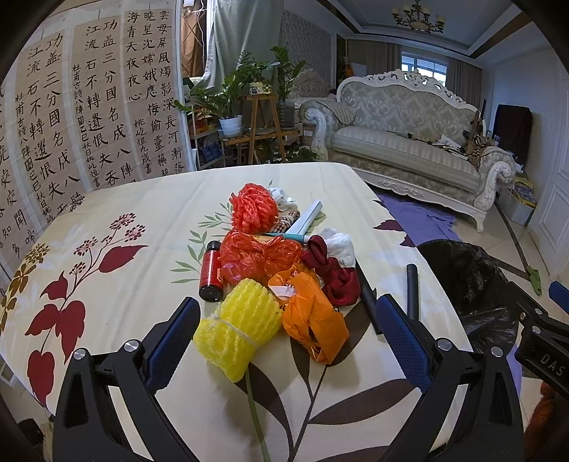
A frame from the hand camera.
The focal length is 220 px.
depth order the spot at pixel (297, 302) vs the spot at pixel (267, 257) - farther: The spot at pixel (267, 257)
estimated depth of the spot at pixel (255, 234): 0.247 m
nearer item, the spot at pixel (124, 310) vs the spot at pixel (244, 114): The spot at pixel (124, 310)
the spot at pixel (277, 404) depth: 0.124 m
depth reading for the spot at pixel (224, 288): 0.208 m
